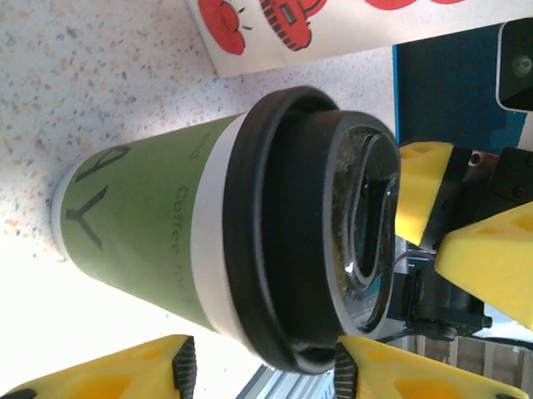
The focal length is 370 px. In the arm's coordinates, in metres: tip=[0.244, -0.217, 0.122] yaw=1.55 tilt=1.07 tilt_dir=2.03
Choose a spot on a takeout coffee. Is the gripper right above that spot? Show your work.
Takeout coffee: at (147, 239)
Going straight down, the gripper lands at: (263, 353)
Gap right in the picture ≈ -0.004 m
Gap up in the picture ≈ 0.027 m
Picture right, in the arm's axes = (cos(yaw), sin(yaw)) = (cos(1.55), sin(1.55)) = (0.021, 1.000)
Picture up, in the arm's axes = (-sin(yaw), cos(yaw)) = (-1.000, 0.021)
Move = gap right × picture right + gap up × picture up = -0.004 × (0.021, 1.000) + 0.027 × (-1.000, 0.021) = (-0.027, -0.003) m
Goal = tip + move = (0.244, -0.217) + (-0.027, -0.003) = (0.217, -0.220) m
Length of the move = √((-0.027)² + (-0.003)²) = 0.027 m
Lined up (within 0.02 m)? 0.027 ≥ 0.02, so no
